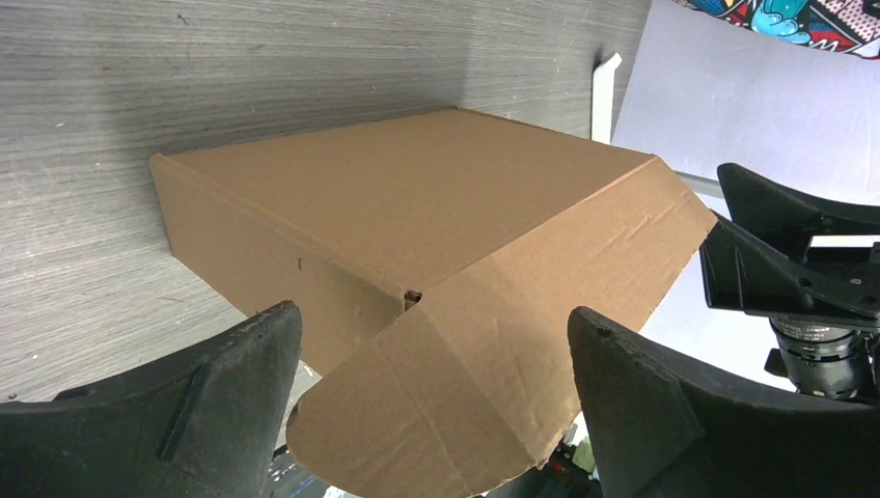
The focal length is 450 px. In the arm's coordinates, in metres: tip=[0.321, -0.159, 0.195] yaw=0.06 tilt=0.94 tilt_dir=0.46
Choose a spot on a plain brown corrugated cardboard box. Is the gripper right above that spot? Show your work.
Plain brown corrugated cardboard box: pixel (438, 225)
Spot straight below the gripper: (432, 305)
Offset right in the picture ≈ 0.035 m
Offset up in the picture ≈ 0.007 m
Picture right, in the arm's axes = (cos(yaw), sin(yaw)) = (cos(0.06), sin(0.06)) = (0.998, 0.060)
Picture up, in the arm's axes = (-sin(yaw), cos(yaw)) = (-0.060, 0.998)
Move = offset right · picture right + offset up · picture up = 0.035 · (0.998, 0.060) + 0.007 · (-0.060, 0.998) = (0.035, 0.009) m
New position = tip + move = (0.321, -0.159) + (0.035, 0.009) = (0.356, -0.150) m
Length of the move = √(0.035² + 0.009²) = 0.036 m
Lined up (within 0.02 m)? 0.036 ≥ 0.02, so no
